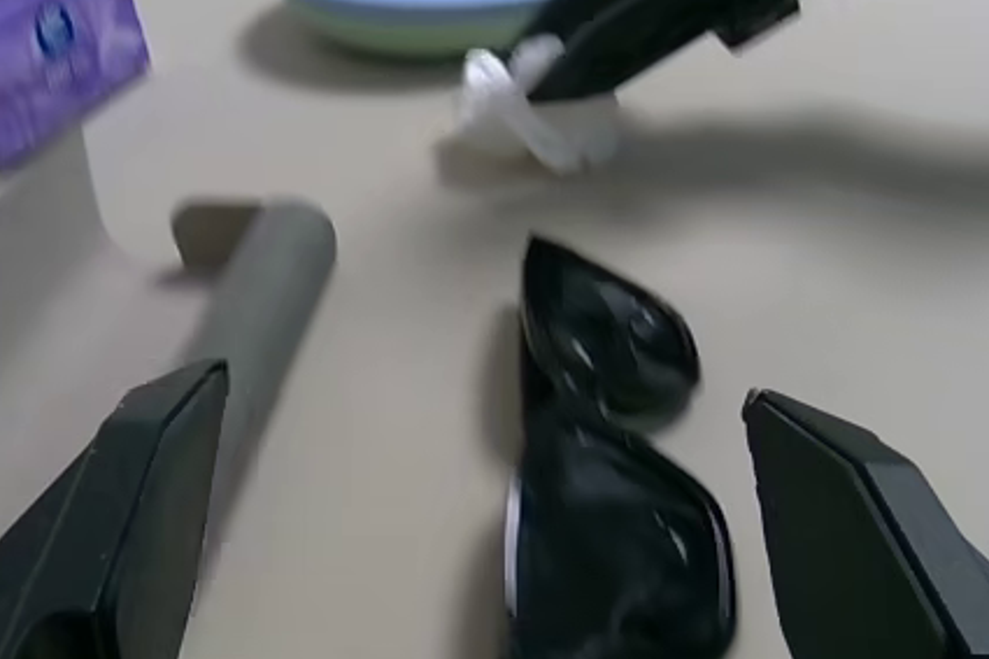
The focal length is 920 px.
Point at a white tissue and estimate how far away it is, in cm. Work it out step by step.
Position in the image: (571, 136)
Edge pixels: (460, 92), (617, 112)
Apparent size = √((617 − 460)² + (112 − 92)²) = 158 px
Real size ≈ 6.2 cm
Distance from the camera = focal length × real size / apparent size = 920 × 6.2 / 158 = 36.1 cm
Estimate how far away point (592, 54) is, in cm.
33.6
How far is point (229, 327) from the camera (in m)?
0.257
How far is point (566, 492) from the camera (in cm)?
20.9
